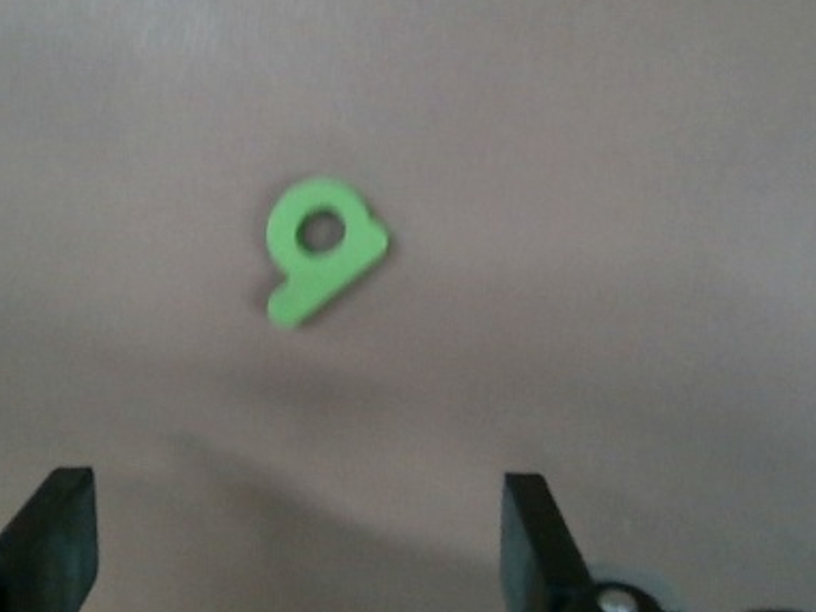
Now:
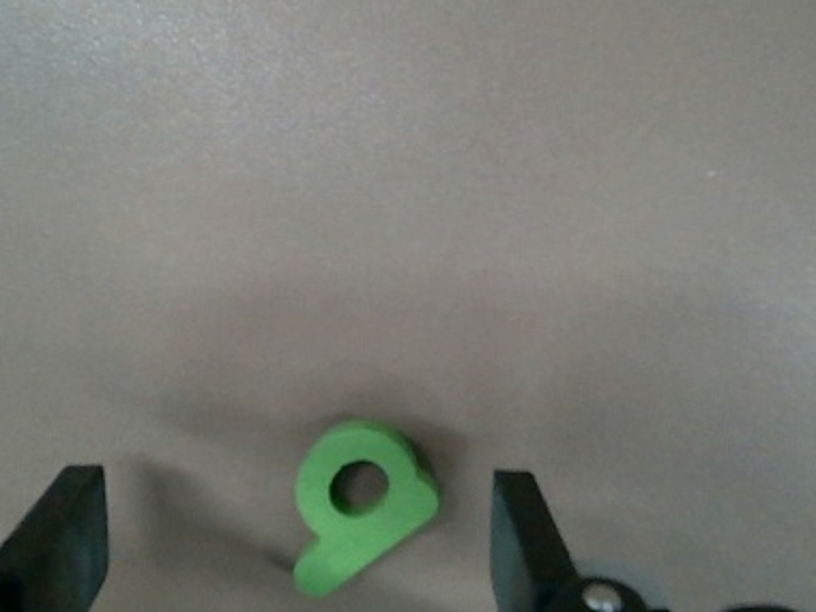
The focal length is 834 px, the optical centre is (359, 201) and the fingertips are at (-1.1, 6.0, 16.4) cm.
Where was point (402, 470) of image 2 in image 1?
[357, 218]
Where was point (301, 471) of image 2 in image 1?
[271, 219]
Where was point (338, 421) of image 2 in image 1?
[301, 178]
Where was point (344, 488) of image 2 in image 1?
[308, 235]
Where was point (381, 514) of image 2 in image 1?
[339, 255]
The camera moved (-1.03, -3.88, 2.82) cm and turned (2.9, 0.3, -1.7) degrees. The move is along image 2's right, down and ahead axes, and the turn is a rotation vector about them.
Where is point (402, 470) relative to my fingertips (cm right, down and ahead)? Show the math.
In image 1: (357, 218)
Lens distortion: small
With the camera's turn undone = (357, 218) rotated by (-2.9, -0.3, 1.7) degrees = (351, 260)
Shift in y = 260 - 470 = -210 px
Pixels from centre = 260 - 201 = 59 px
Depth = (focal length * move down - pixels from centre * move ahead) / shift = (834 * (-3.88) - 59 * 2.82) / (-210) = (-3235.92 - 166.38) / (-210) = -3402.3 / (-210) = 16.2 cm
Right of the camera = (x - centre x) * depth / focal length = (402 - 359) * 16.2 / 834 = 0.8 cm
Down from the camera = (y - centre y) * depth / focal length = (470 - 201) * 16.2 / 834 = 5.2 cm
Offset = (right, down, depth) - fingertips = (0.8, 5.2, 16.2) - (-1.1, 6.0, 16.4) = (1.9, -0.8, -0.2) cm
If I closed now, would that point be between the fingertips? yes
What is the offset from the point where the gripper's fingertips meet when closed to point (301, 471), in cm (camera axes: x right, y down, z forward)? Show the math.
In image 1: (271, 219)
Lens distortion: small
With the camera's turn undone = (271, 219) rotated by (-2.9, -0.3, 1.7) degrees = (265, 259)
Shift in y = 259 - 471 = -212 px
Pixels from centre = 259 - 201 = 58 px
Depth = (focal length * move down - pixels from centre * move ahead) / shift = (834 * (-3.88) - 58 * 2.82) / (-212) = (-3235.92 - 163.56) / (-212) = -3399.48 / (-212) = 16.0 cm
Right of the camera = (x - centre x) * depth / focal length = (301 - 359) * 16.0 / 834 = -1.1 cm
Down from the camera = (y - centre y) * depth / focal length = (471 - 201) * 16.0 / 834 = 5.2 cm
Offset = (right, down, depth) - fingertips = (-1.1, 5.2, 16.0) - (-1.1, 6.0, 16.4) = (0.0, -0.8, -0.4) cm
If I closed now, would that point be between the fingertips? yes
